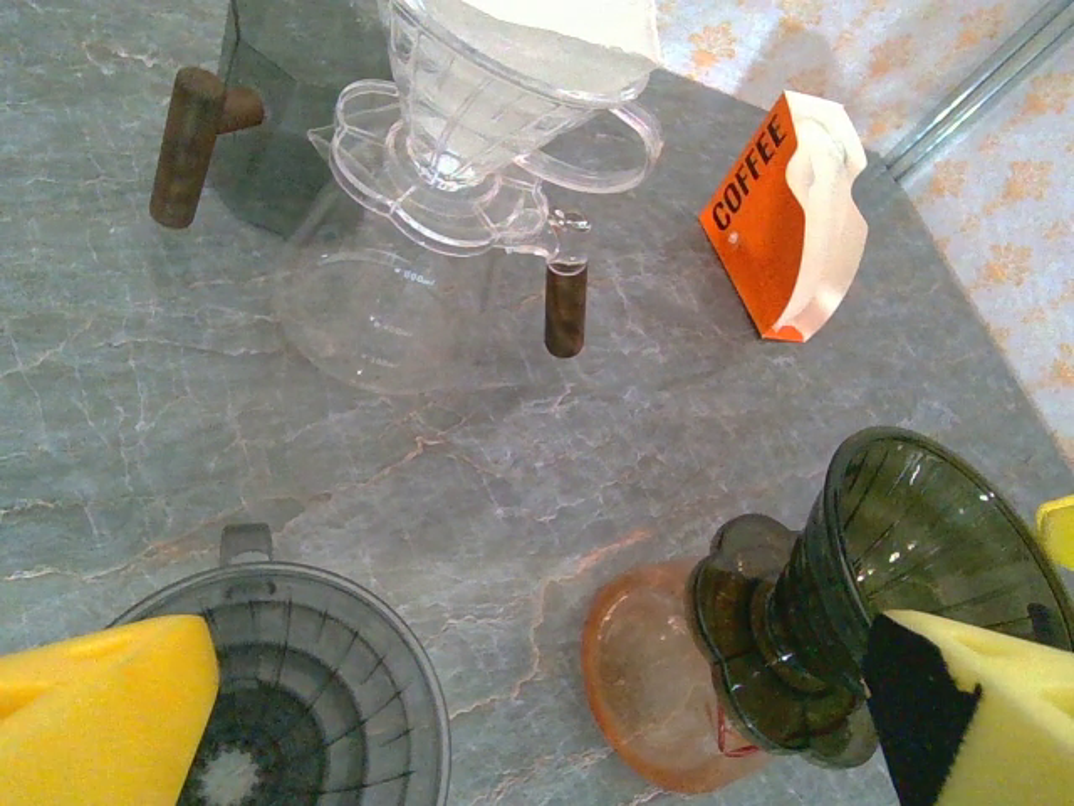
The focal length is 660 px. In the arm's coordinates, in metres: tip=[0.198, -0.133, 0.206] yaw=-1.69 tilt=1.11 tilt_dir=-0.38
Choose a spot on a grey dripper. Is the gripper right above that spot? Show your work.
Grey dripper: pixel (319, 690)
Going straight down, the gripper lands at: (310, 764)
Offset right in the image ~ -0.004 m
Offset up in the image ~ 0.021 m
Image right, in the arm's axes = (cos(yaw), sin(yaw)) = (cos(-1.69), sin(-1.69)) = (-0.119, -0.993)
Image up, in the arm's axes = (-sin(yaw), cos(yaw)) = (0.993, -0.119)
Move = offset right * image right + offset up * image up = -0.004 * (-0.119, -0.993) + 0.021 * (0.993, -0.119) = (0.021, 0.001) m
Target = tip + move = (0.198, -0.133) + (0.021, 0.001) = (0.219, -0.132) m
Length of the move = sqrt(0.021**2 + 0.001**2) = 0.021 m
Lined up (within 0.02 m)? 0.021 >= 0.02, so no
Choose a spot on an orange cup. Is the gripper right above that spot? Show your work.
Orange cup: pixel (646, 680)
Going straight down, the gripper lands at: (310, 764)
Offset right in the image ~ 0.158 m
Offset up in the image ~ 0.047 m
Image right, in the arm's axes = (cos(yaw), sin(yaw)) = (cos(-1.69), sin(-1.69)) = (-0.119, -0.993)
Image up, in the arm's axes = (-sin(yaw), cos(yaw)) = (0.993, -0.119)
Move = offset right * image right + offset up * image up = 0.158 * (-0.119, -0.993) + 0.047 * (0.993, -0.119) = (0.028, -0.162) m
Target = tip + move = (0.198, -0.133) + (0.028, -0.162) = (0.226, -0.295) m
Length of the move = sqrt(0.028**2 + (-0.162)**2) = 0.164 m
Lined up (within 0.02 m)? 0.164 >= 0.02, so no
